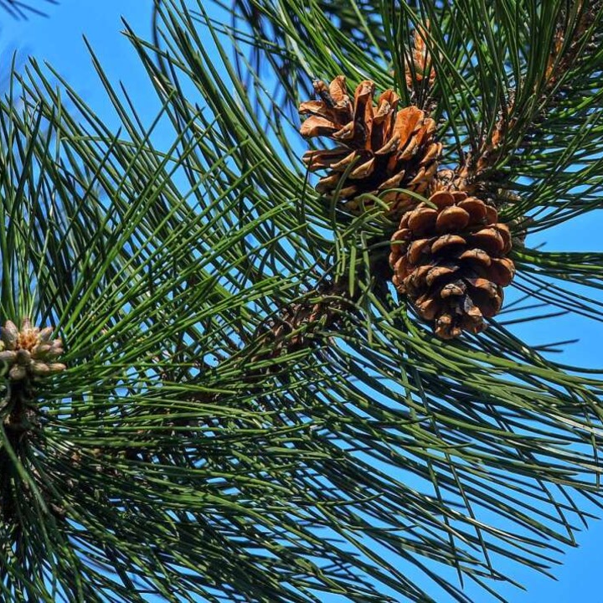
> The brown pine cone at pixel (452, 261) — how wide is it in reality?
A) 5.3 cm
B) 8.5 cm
A
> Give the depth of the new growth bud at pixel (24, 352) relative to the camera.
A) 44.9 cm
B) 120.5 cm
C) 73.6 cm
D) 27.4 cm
C
